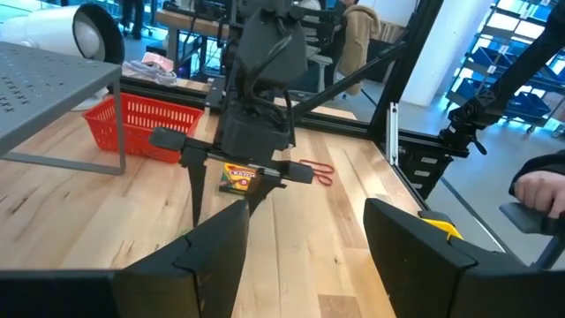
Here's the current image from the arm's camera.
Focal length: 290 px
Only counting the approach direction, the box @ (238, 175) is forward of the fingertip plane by 12.7 inches.
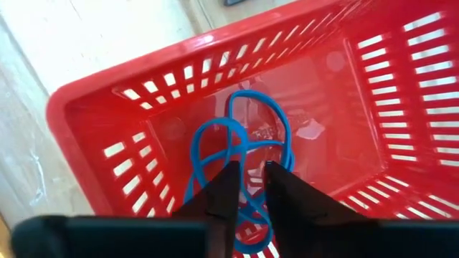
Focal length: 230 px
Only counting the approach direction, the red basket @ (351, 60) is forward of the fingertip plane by 1.9 inches.
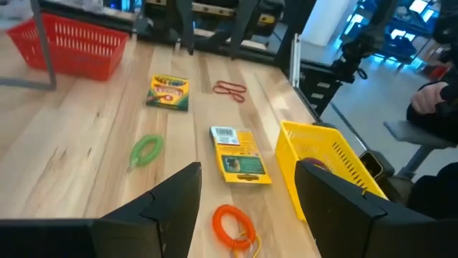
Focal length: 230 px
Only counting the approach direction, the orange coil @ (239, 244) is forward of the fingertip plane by 3.8 inches.
